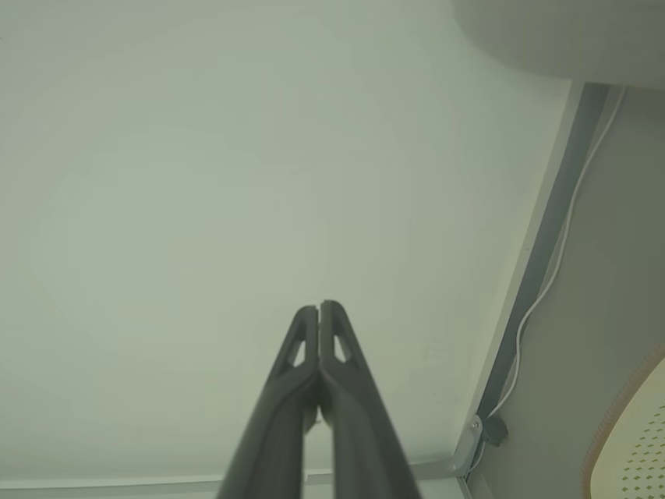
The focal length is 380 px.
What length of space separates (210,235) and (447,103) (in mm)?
436

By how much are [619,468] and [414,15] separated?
63.5cm

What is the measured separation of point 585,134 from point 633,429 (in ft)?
1.56

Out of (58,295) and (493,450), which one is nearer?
(58,295)

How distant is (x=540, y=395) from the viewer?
760 mm

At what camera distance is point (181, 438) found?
0.80 meters

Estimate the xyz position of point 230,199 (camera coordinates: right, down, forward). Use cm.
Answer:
(-16.9, -8.0, 62.4)

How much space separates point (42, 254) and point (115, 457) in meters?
0.49

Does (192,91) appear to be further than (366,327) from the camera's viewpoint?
No

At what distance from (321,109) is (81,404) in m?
0.72

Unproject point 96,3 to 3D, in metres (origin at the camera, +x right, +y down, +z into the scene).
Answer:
(-0.304, -0.315, 0.492)

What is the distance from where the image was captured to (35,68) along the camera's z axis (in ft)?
1.66

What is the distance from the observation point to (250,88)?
1.871 feet

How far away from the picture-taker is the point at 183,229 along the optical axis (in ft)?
2.06

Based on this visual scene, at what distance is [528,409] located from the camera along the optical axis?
79.7 centimetres

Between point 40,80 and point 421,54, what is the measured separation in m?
0.54

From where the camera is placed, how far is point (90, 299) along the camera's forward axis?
643 mm

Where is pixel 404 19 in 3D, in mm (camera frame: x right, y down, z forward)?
(100, -327, 574)

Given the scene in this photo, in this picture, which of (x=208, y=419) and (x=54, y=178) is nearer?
(x=54, y=178)

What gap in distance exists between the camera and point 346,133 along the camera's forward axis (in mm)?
620

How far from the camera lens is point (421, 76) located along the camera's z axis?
60.7cm
